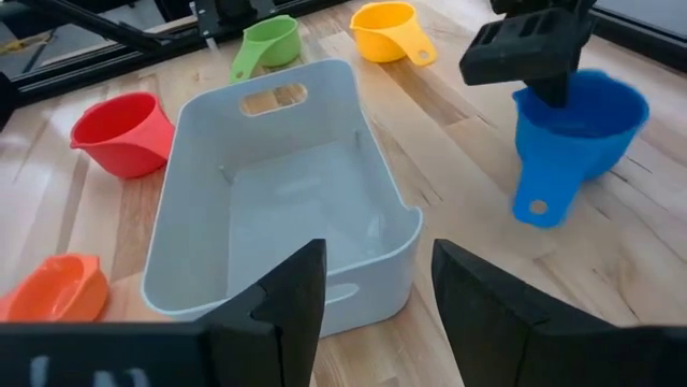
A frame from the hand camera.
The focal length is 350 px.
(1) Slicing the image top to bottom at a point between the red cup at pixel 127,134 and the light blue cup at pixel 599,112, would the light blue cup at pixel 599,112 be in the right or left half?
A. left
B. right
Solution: B. right
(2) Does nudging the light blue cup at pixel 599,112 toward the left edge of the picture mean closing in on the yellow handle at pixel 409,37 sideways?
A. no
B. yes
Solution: B. yes
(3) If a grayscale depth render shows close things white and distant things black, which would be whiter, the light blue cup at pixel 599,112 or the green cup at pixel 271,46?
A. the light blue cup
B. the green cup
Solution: A. the light blue cup
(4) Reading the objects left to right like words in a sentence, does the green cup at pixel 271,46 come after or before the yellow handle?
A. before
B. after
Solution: A. before
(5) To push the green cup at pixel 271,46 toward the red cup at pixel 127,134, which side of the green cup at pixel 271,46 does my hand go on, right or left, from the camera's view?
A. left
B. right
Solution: B. right
